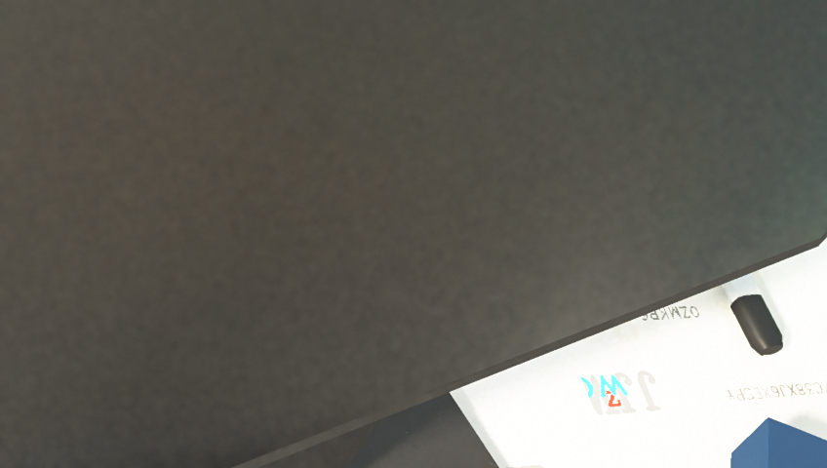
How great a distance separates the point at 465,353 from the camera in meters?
0.61

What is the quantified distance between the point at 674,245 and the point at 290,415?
0.581ft

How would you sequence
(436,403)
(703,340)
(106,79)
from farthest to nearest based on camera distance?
(703,340) → (436,403) → (106,79)

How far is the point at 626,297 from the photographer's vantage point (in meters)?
0.67

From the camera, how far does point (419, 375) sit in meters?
0.60

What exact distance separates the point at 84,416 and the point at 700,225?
27.7 centimetres

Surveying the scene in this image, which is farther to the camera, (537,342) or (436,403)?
(436,403)

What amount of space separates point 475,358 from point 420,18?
25.6 cm

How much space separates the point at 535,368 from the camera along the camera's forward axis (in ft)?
2.59

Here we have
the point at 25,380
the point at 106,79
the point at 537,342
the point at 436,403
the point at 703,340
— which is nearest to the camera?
the point at 106,79

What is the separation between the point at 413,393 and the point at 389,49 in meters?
0.25

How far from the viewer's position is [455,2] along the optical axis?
1.267 ft

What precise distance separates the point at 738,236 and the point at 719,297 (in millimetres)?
190

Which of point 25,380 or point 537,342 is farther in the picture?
point 537,342

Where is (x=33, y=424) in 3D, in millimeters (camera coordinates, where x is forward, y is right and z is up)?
(447, -103, -52)

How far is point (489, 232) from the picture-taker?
0.52m

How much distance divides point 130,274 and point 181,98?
0.227 ft

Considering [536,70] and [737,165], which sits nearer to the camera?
[536,70]

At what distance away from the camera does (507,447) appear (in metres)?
0.75

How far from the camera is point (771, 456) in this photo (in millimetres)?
764

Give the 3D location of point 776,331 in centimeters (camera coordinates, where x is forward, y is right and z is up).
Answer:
(85.1, 18.8, -5.0)

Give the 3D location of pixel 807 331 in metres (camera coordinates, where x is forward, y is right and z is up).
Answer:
(0.879, 0.210, -0.052)

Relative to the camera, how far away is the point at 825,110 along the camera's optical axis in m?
0.61
